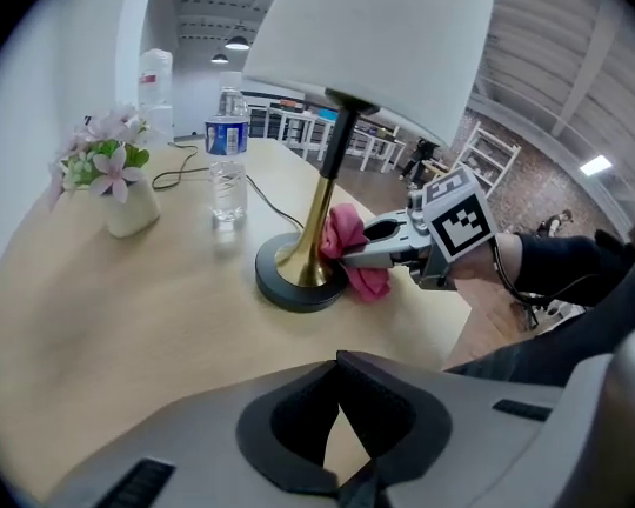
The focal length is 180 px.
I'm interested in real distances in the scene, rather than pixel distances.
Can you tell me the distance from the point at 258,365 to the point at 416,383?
0.157 m

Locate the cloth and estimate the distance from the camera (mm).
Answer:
(371, 282), 232 mm

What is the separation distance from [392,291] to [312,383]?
234mm

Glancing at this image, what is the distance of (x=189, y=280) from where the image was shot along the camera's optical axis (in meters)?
0.207

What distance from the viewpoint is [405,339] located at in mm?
211

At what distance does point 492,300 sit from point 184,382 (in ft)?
8.671

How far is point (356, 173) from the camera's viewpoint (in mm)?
3151

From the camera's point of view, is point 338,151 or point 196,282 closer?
point 338,151

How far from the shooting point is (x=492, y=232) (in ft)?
0.442

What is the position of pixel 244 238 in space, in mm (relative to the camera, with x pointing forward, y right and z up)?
(282, -120, 27)

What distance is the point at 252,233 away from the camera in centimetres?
29.5

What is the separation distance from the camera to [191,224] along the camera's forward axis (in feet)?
0.910

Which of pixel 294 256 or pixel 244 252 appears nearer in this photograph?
pixel 294 256

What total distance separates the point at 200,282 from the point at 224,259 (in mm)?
48

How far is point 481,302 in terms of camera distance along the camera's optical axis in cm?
143.6

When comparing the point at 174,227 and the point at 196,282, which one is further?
the point at 174,227

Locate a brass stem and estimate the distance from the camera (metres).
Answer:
(322, 220), 0.190 metres

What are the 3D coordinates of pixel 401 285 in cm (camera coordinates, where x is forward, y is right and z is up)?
(28.5, 14.7, -5.4)

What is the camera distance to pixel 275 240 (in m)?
0.261
